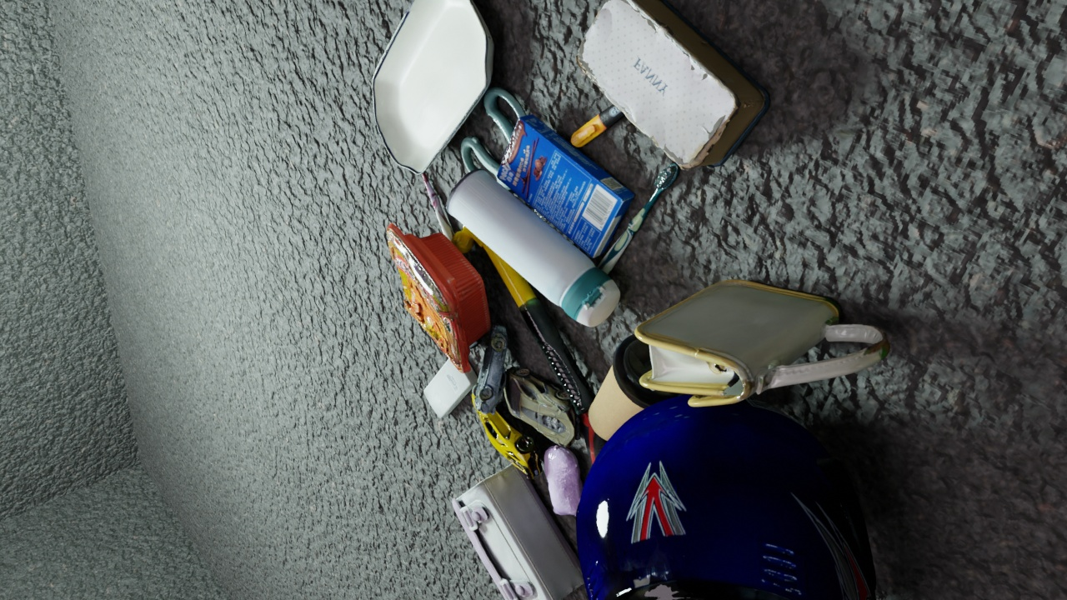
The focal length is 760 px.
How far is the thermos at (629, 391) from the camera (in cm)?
83.6
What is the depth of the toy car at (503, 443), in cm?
106.8
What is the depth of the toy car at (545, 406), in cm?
100.8
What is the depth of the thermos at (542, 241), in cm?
86.9
